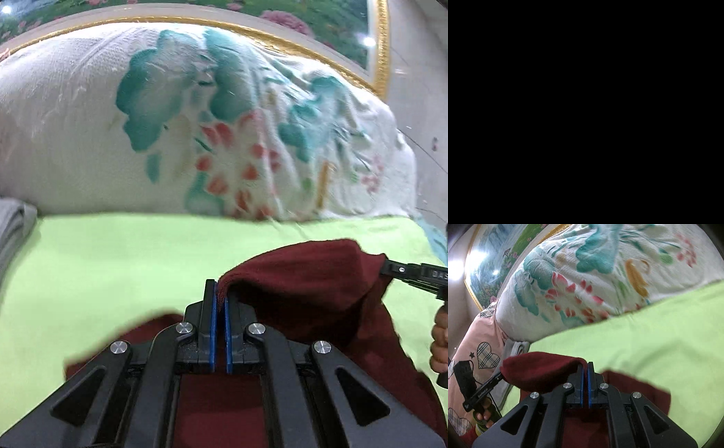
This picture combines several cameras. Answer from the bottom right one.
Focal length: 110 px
- distance camera to the spot at (544, 269): 28 centimetres.
- the spot at (666, 380) camera distance: 14 centimetres.
- farther from lens, the spot at (534, 280) or the spot at (640, 266): The spot at (534, 280).
